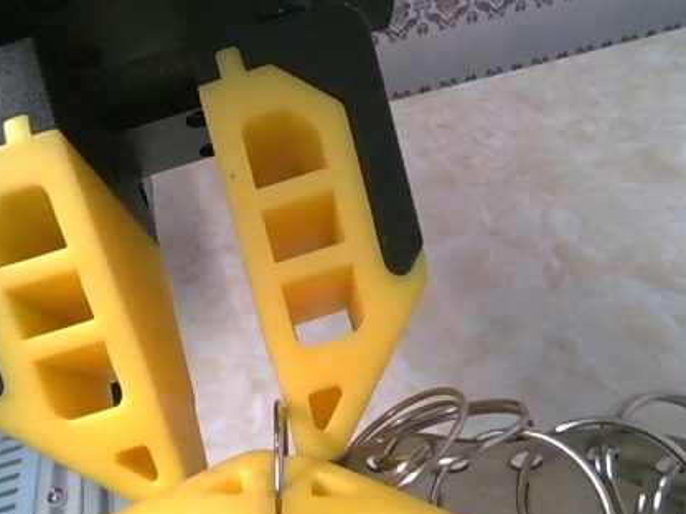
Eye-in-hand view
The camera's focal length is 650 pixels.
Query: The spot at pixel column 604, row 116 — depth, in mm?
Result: 645 millimeters
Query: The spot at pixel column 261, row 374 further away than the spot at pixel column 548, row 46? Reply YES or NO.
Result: NO
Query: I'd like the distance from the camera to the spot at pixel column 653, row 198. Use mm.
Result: 547 millimeters
